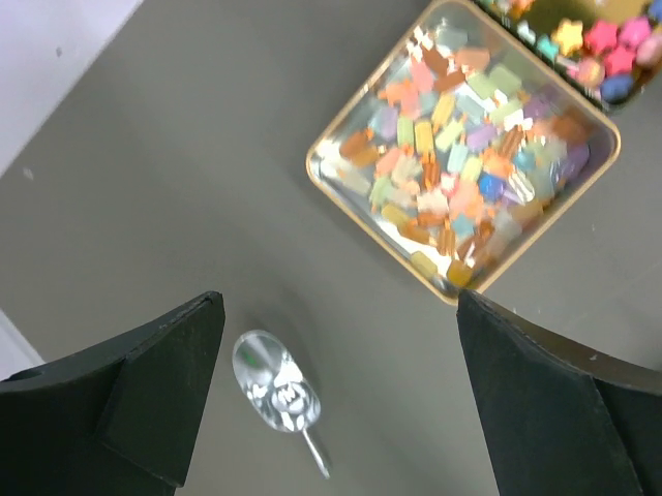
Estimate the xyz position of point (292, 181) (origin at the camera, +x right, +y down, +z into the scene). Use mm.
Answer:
(-44, -67, 400)

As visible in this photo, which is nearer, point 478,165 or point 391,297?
point 478,165

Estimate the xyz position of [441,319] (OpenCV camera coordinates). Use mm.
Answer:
(101, 69, 389)

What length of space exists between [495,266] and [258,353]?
8.75 inches

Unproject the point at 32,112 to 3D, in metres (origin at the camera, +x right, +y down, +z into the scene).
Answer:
(-0.323, -0.145, 0.425)

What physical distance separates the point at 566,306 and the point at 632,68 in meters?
0.20

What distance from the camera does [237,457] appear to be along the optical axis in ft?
1.46

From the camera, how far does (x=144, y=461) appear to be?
0.297 feet

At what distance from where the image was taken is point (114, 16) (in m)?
0.40

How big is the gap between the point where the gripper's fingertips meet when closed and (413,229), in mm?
240

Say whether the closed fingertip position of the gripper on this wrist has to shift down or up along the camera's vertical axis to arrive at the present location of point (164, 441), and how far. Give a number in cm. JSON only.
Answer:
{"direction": "down", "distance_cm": 2.9}

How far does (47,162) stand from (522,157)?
1.630ft

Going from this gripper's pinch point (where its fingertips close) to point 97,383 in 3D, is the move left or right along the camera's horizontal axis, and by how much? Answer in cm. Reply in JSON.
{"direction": "left", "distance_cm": 4.5}

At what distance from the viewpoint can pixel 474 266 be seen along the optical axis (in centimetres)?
36.5

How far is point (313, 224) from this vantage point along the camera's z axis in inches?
15.80

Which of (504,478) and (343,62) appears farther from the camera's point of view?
(343,62)

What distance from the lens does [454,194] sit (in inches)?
14.36

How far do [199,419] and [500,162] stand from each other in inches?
12.71

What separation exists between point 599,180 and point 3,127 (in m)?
0.58

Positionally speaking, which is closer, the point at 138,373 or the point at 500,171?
the point at 138,373

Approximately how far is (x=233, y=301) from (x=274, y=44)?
0.853ft

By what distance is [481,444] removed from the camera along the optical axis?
39.6 cm

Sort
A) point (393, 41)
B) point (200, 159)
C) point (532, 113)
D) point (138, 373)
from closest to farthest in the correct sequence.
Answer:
point (138, 373) → point (532, 113) → point (393, 41) → point (200, 159)

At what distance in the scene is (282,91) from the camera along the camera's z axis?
1.285ft

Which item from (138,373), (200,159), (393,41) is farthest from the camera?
(200,159)

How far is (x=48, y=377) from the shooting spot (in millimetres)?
71

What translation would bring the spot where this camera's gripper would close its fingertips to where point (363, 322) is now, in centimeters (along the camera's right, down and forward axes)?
(2.6, 5.5, 25.4)
